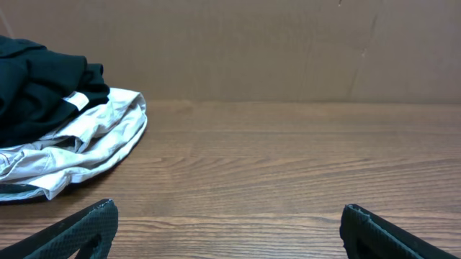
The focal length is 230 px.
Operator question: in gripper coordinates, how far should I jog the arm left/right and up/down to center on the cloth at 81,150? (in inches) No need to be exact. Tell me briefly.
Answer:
Move the gripper 8 inches left and 4 inches down.
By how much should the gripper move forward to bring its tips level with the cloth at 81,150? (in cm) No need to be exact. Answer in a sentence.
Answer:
The fingertips would draw level with the cloth at 81,150 after a forward move of 20 centimetres.
